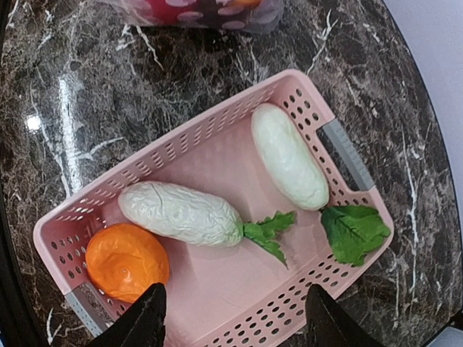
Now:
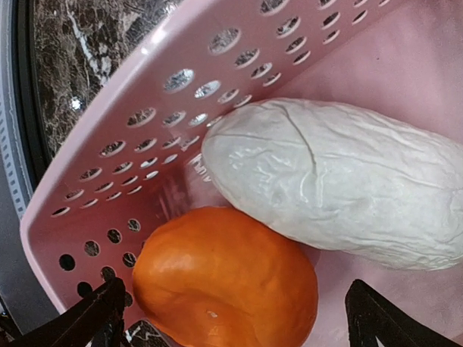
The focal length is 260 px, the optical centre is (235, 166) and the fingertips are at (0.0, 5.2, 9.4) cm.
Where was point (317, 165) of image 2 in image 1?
[162, 203]
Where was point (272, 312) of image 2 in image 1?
[150, 257]
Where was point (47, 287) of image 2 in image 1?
[46, 255]
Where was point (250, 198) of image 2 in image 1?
[139, 215]
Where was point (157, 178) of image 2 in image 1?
[90, 213]
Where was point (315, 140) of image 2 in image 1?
[162, 195]
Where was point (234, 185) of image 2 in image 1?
[133, 211]
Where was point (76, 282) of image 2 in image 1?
[59, 255]
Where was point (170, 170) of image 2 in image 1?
[97, 210]
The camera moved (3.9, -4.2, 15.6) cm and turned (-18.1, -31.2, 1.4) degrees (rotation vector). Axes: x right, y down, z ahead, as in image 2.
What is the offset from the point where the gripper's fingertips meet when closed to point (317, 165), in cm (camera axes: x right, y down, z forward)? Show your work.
In image 1: (162, 203)
Lens distortion: too large to triangulate
Depth: about 7.4 cm
Right of the camera = (x - centre x) * depth / focal length = (317 - 235) * 7.4 / 260 = 2.3 cm
Down from the camera = (y - centre y) * depth / focal length = (165 - 166) * 7.4 / 260 = 0.0 cm
Offset = (right, down, depth) - fingertips = (2.3, 0.0, 7.4) - (0.0, 5.2, 9.4) = (2.3, -5.2, -2.0) cm
If I closed now, would that point be between the fingertips? no
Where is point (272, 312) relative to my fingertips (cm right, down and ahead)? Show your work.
In image 1: (150, 257)
Lens distortion: noticeable, but triangulation still works here
With the camera's turn undone = (150, 257) rotated by (18.1, 31.2, -1.4) degrees = (298, 169)
Shift in y = 169 - 312 = -143 px
Pixels from centre = 169 - 166 = 3 px
Depth = (focal length * move down - pixels from centre * move ahead) / shift = (260 * (-4.2) - 3 * 15.6) / (-143) = (-1092 - 46.8) / (-143) = -1138.8 / (-143) = 8.0 cm
Right of the camera: about 1.3 cm
Down from the camera: about 5.1 cm
Offset = (right, down, depth) - fingertips = (1.3, 5.1, 8.0) - (0.0, 5.2, 9.4) = (1.3, -0.1, -1.4) cm
If I closed now, would that point be between the fingertips? yes
